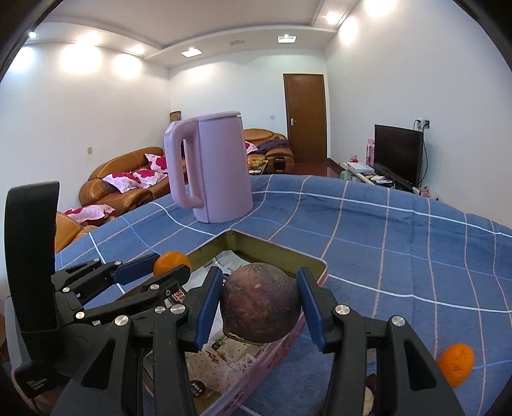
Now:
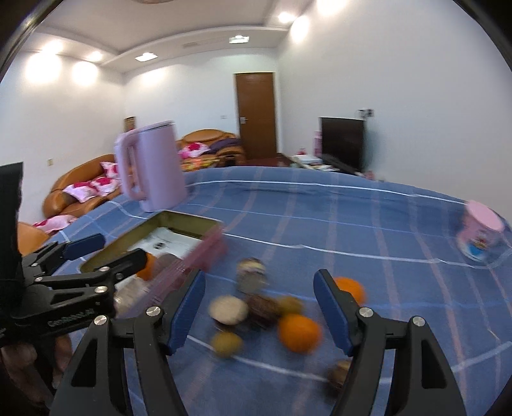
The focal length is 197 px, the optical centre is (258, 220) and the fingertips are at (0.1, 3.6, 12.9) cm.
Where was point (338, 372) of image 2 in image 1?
out of view
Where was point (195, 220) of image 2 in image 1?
[282, 252]
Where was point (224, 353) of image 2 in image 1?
out of view
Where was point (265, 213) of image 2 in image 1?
[357, 243]
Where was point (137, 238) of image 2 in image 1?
[197, 263]
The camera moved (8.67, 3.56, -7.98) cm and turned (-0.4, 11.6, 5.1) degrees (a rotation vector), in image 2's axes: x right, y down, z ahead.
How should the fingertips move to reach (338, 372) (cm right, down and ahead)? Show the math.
Same point in image 1: out of view, so can't triangulate
Depth ≈ 11.2 cm
Right of the camera ≈ 6.4 cm
Down from the camera ≈ 12.2 cm
Offset = (right, down, depth) - fingertips = (6.4, 12.2, 11.2) - (0.1, 3.6, 12.9) = (6.3, 8.6, -1.7) cm
Would closing now pinch that exact spot? no
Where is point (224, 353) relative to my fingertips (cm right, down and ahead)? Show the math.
Same point in image 1: out of view, so can't triangulate
Depth ≈ 13.9 cm
Right of the camera ≈ -2.9 cm
Down from the camera ≈ 11.4 cm
Offset = (right, down, depth) - fingertips = (-2.9, 11.4, 13.9) - (0.1, 3.6, 12.9) = (-3.0, 7.8, 1.0) cm
Would closing now pinch that exact spot? no
